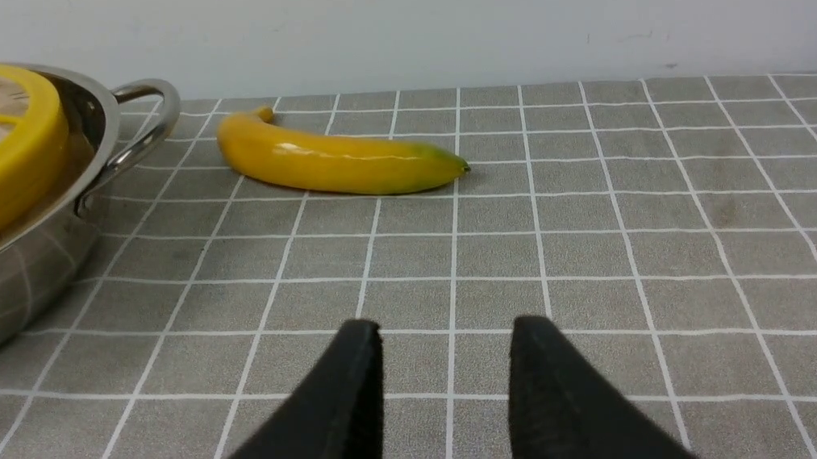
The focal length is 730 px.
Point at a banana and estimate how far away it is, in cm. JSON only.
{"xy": [298, 159], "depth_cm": 45.6}
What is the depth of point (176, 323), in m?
0.368
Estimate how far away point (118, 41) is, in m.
0.586
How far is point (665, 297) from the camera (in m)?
0.365
